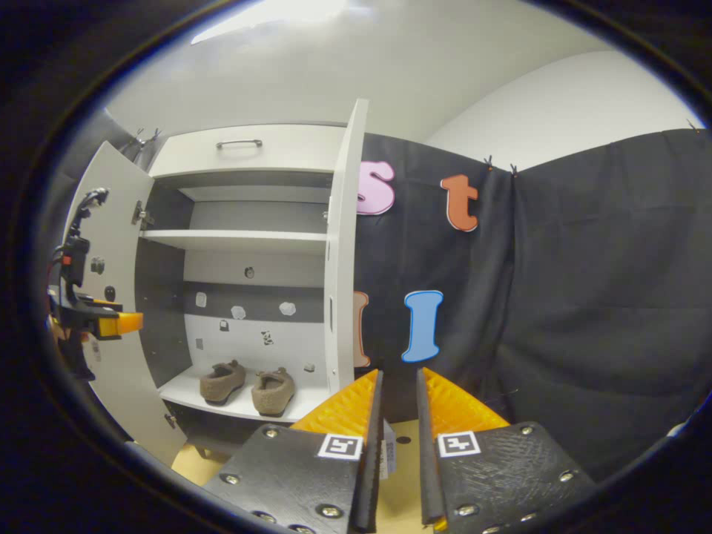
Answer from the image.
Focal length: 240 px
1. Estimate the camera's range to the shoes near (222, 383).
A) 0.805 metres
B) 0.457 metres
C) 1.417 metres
B
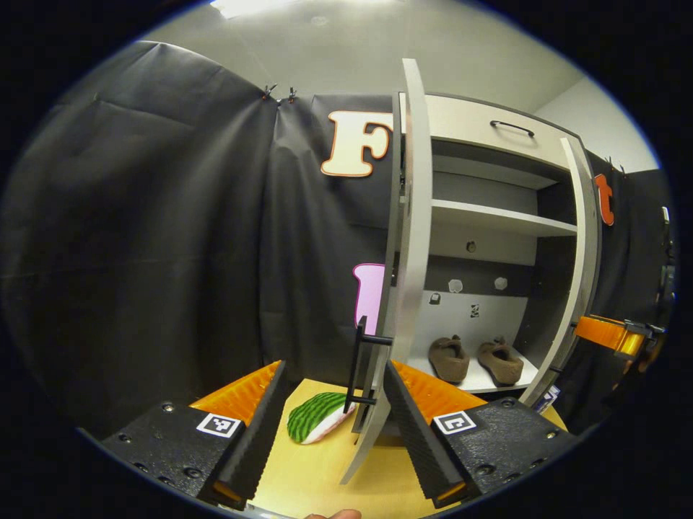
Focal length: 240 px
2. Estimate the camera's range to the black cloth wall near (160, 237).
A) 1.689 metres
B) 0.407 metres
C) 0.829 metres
B
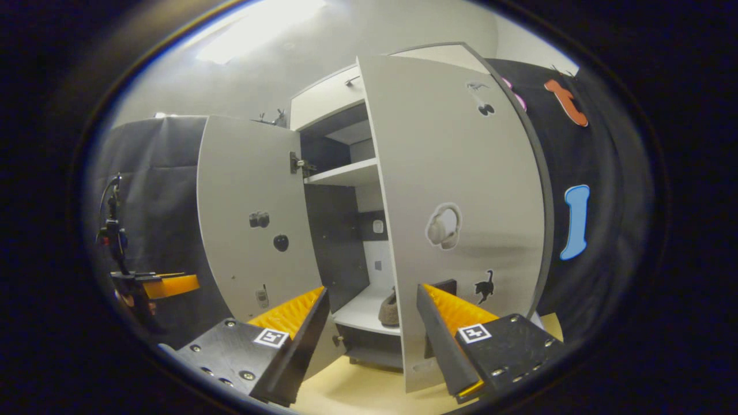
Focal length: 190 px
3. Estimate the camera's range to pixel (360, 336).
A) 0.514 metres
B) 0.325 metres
A
